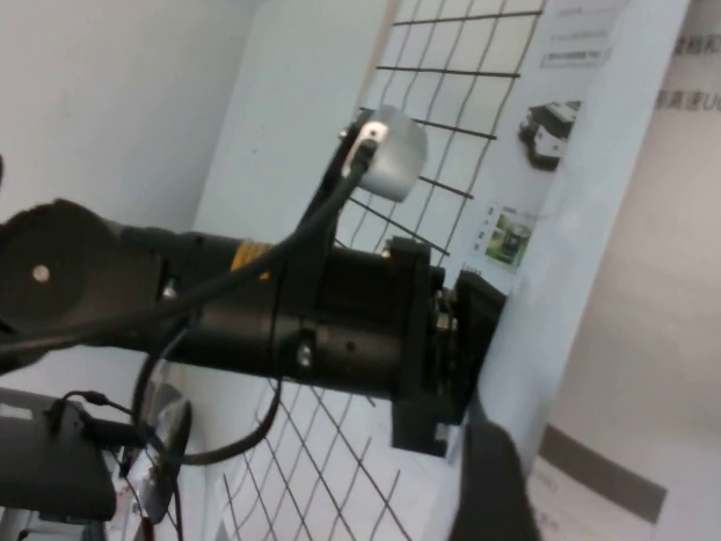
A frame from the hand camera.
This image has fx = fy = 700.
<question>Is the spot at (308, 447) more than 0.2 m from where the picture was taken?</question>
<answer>yep</answer>
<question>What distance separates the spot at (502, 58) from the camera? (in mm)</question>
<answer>approximately 483 mm</answer>
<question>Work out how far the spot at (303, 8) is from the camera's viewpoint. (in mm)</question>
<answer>approximately 980 mm</answer>
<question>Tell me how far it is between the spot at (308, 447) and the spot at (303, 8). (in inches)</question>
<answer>approximately 25.2 in</answer>
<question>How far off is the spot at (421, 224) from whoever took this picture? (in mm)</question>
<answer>approximately 529 mm</answer>
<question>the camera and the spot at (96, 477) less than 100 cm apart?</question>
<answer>yep</answer>
